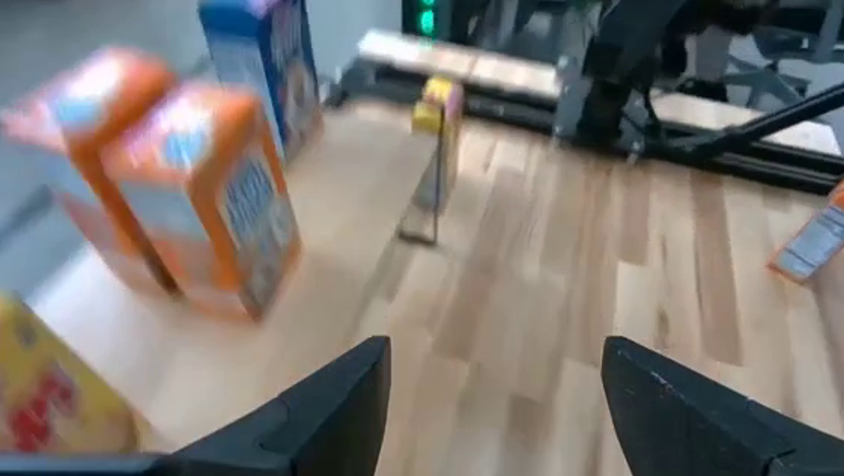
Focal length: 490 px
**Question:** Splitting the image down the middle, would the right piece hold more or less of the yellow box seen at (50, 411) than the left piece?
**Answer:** less

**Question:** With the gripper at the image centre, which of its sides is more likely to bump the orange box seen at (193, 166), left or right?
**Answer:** left

